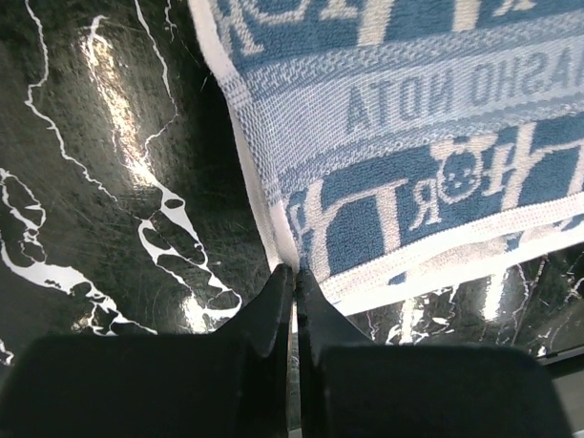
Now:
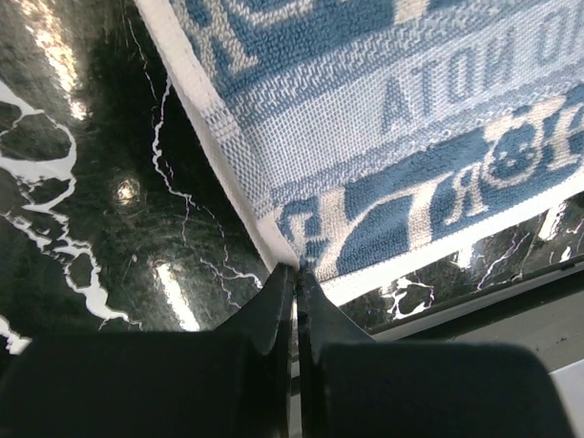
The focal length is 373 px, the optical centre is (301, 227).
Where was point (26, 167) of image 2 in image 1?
[216, 312]
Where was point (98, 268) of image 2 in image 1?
hidden
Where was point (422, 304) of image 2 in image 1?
hidden
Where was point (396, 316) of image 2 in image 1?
hidden
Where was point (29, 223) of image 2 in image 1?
hidden
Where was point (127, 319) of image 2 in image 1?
hidden
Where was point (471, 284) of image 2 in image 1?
hidden
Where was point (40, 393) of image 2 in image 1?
on the gripper
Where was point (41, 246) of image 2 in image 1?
hidden
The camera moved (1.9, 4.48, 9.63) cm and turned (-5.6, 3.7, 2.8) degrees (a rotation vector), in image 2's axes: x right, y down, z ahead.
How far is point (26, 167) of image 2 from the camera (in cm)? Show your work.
Match in image 1: (216, 312)
Lens distortion: small
Without the rotation = (216, 312) rotated by (5.6, -3.7, -2.8) degrees = (195, 280)
Shift in x = 195 - 26 = 169 px
Pixels from centre = 195 - 301 = -106 px
Depth = (focal length * move right - pixels from centre * move ahead) / shift = (373 * 1.9 - (-106) * 9.63) / 169 = (708.7 - (-1020.78)) / 169 = 1729.48 / 169 = 10.2 cm
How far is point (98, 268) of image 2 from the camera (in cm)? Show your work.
Match in image 1: hidden, so can't triangulate
Estimated depth: about 12.7 cm
